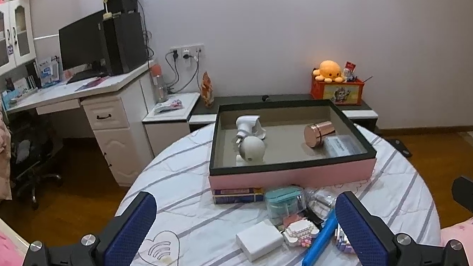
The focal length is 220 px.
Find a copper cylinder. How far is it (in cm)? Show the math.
Pixel: (316, 134)
Edge pixels: (317, 123), (321, 145)
Apparent span = √((321 − 317)² + (145 − 123)²) = 22 px
Physical span ≈ 4.4 cm
Distance from the camera = focal length × physical span ÷ apparent span = 220 × 4.4 ÷ 22 = 44.0 cm
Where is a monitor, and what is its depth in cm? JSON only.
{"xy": [83, 46], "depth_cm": 118.4}
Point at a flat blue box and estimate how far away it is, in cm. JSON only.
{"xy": [238, 195], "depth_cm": 32.2}
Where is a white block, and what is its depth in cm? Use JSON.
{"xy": [260, 241], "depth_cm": 24.5}
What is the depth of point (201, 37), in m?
1.345
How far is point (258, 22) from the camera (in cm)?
128.7
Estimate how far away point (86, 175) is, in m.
1.442
